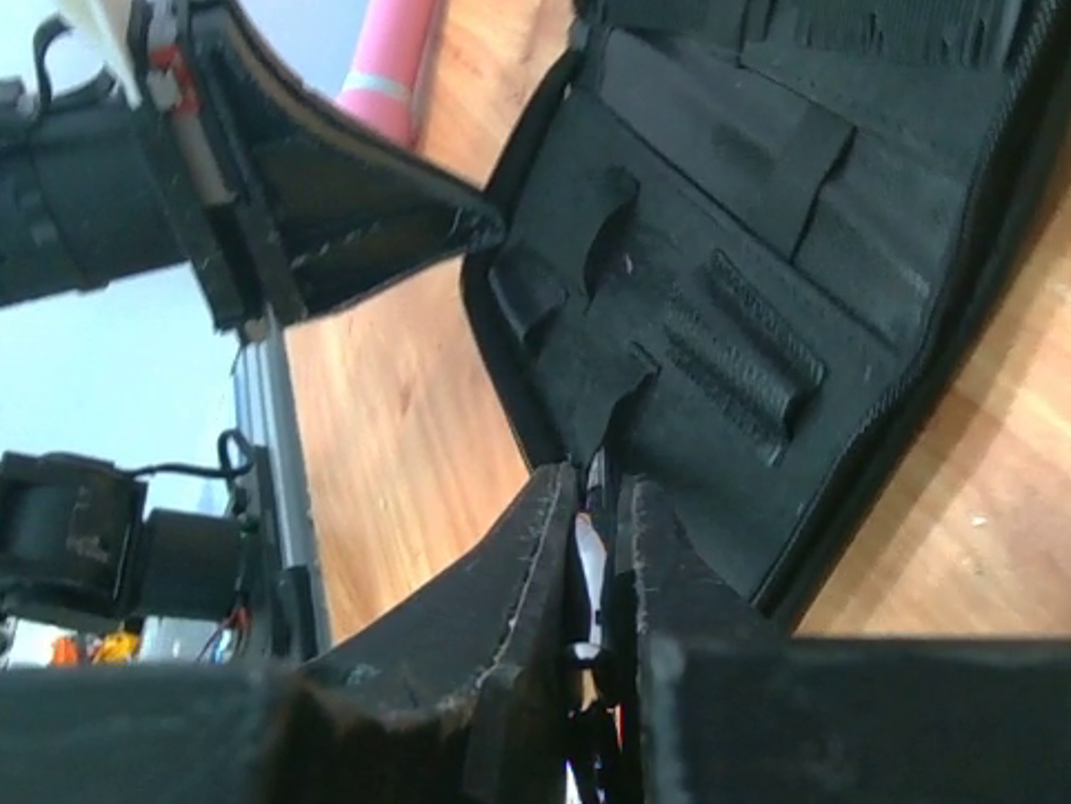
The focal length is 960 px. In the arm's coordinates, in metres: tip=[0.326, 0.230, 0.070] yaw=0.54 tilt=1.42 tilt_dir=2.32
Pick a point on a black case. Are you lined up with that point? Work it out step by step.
Black case: pixel (765, 192)
Going straight down, the gripper lands at: (871, 550)
Offset right in the picture ≈ -0.014 m
Offset up in the picture ≈ 0.088 m
Picture right, in the arm's axes = (cos(yaw), sin(yaw)) = (cos(0.54), sin(0.54)) = (0.858, 0.514)
Picture up, in the arm's axes = (-sin(yaw), cos(yaw)) = (-0.514, 0.858)
Move = offset right × picture right + offset up × picture up = -0.014 × (0.858, 0.514) + 0.088 × (-0.514, 0.858) = (-0.057, 0.068) m
New position = tip + move = (0.326, 0.230) + (-0.057, 0.068) = (0.269, 0.298) m
Distance to move = √((-0.057)² + 0.068²) = 0.089 m
Lined up (within 0.02 m)? 0.089 ≥ 0.02, so no
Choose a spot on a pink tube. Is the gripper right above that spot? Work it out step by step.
Pink tube: pixel (392, 47)
Going straight down, the gripper lands at: (871, 550)
Offset right in the picture ≈ -0.267 m
Offset up in the picture ≈ 0.325 m
Picture right, in the arm's axes = (cos(yaw), sin(yaw)) = (cos(0.54), sin(0.54)) = (0.858, 0.514)
Picture up, in the arm's axes = (-sin(yaw), cos(yaw)) = (-0.514, 0.858)
Move = offset right × picture right + offset up × picture up = -0.267 × (0.858, 0.514) + 0.325 × (-0.514, 0.858) = (-0.396, 0.142) m
New position = tip + move = (0.326, 0.230) + (-0.396, 0.142) = (-0.070, 0.372) m
Distance to move = √((-0.396)² + 0.142²) = 0.421 m
Lined up (within 0.02 m)? 0.421 ≥ 0.02, so no
